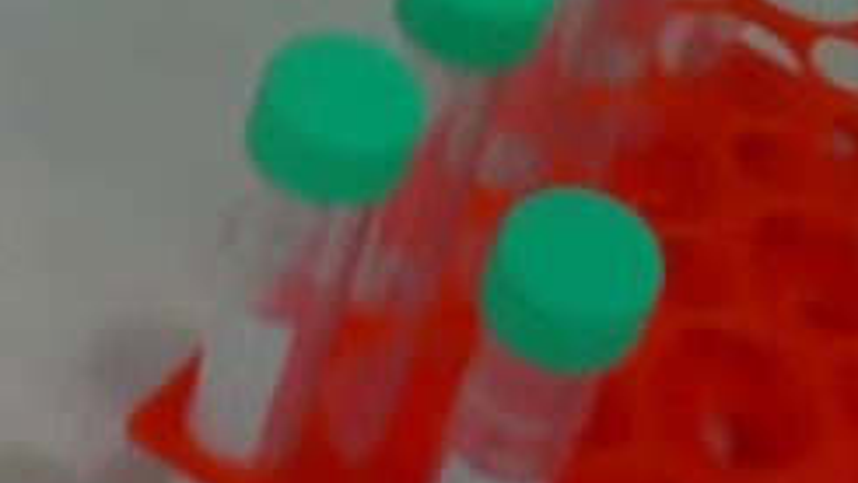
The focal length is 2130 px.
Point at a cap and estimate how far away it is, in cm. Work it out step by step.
Pixel: (576, 271)
Opposite edges: (538, 366), (606, 197)
Apparent size = √((606 − 538)² + (366 − 197)²) = 182 px
True size ≈ 2.2 cm
Distance from the camera = focal length × true size ÷ apparent size = 2130 × 2.2 ÷ 182 = 25.7 cm
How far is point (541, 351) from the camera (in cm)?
25.6
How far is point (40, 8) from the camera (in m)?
0.432
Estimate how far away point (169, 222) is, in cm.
40.1
